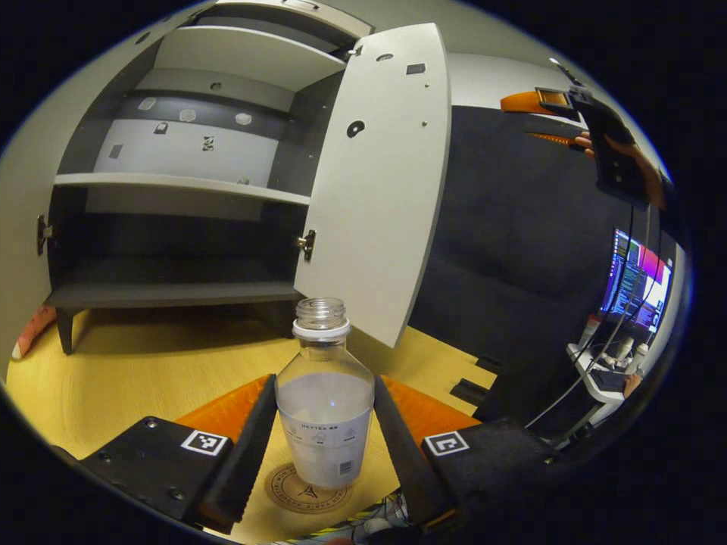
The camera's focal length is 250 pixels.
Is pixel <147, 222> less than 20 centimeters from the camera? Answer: nope
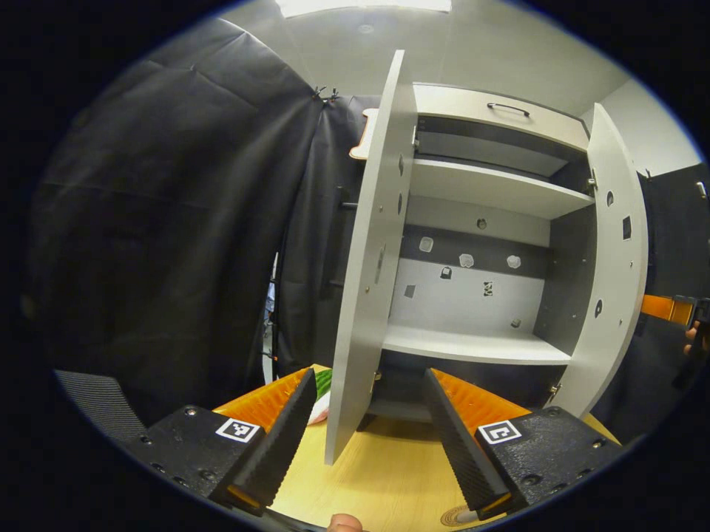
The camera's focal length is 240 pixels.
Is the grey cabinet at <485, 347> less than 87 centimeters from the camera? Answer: yep
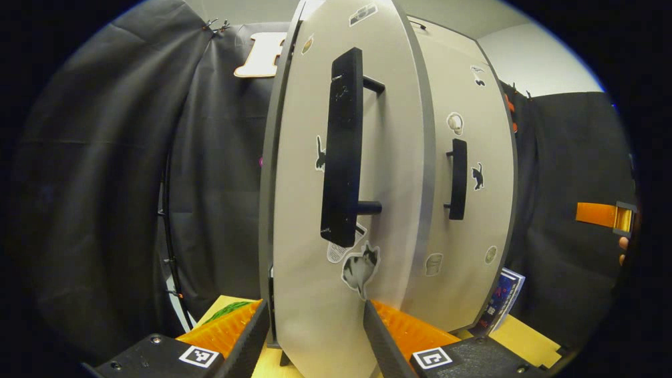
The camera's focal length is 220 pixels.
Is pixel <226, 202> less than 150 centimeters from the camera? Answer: yep
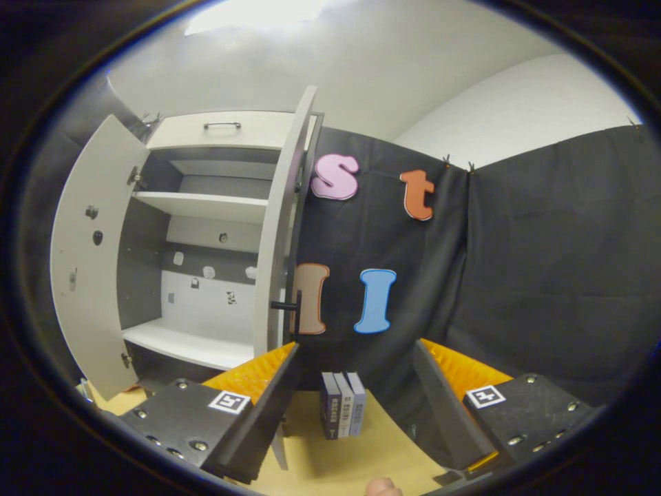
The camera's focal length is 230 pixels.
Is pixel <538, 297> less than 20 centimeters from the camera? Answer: nope
